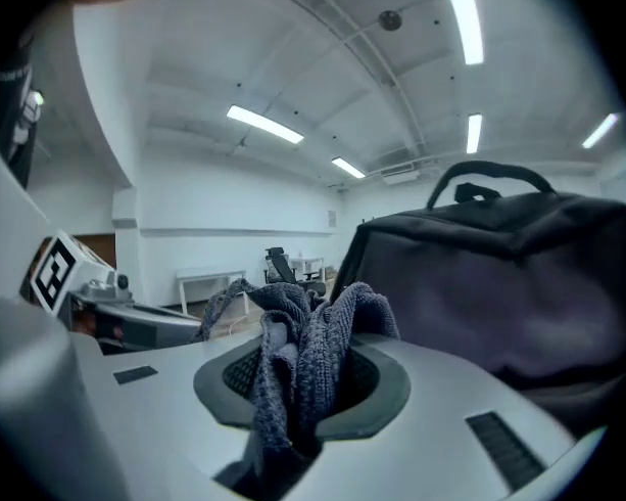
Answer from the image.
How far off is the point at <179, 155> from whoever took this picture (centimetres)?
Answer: 197.5 centimetres
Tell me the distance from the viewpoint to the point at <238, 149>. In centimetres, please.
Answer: 261.8 centimetres
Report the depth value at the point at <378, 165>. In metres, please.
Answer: 4.049 metres
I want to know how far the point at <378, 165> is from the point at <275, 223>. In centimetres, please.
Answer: 343.3 centimetres
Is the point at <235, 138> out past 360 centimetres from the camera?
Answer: No
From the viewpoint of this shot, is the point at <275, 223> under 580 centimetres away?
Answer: Yes
